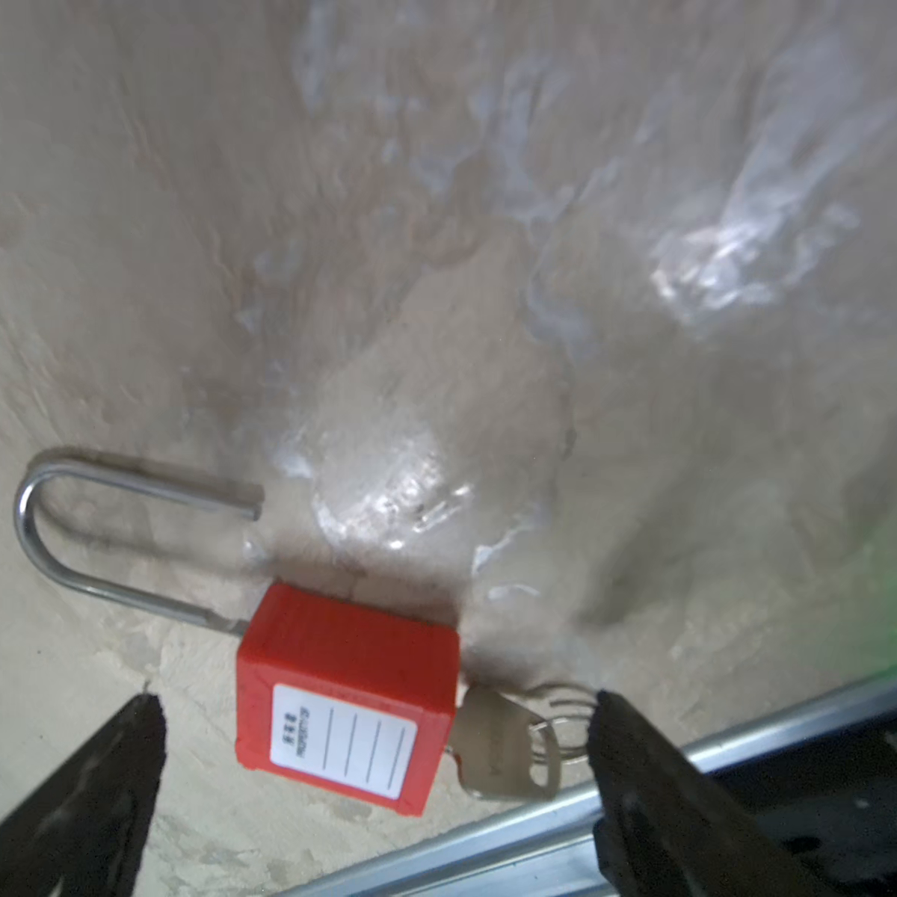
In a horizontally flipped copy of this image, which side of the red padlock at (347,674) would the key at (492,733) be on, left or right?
left
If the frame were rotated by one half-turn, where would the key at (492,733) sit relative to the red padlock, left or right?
left
